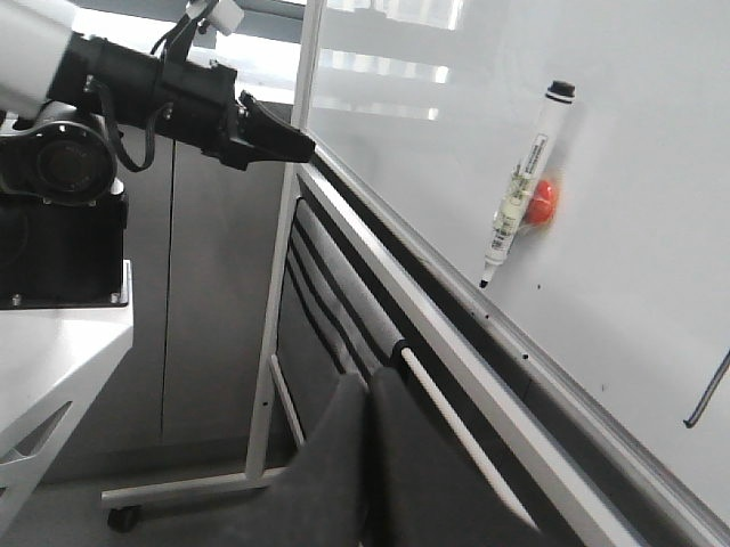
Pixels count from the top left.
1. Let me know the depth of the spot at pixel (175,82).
406 mm
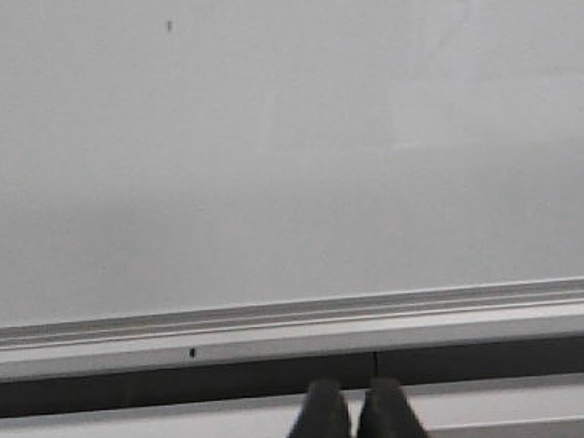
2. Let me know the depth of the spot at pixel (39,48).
182 mm
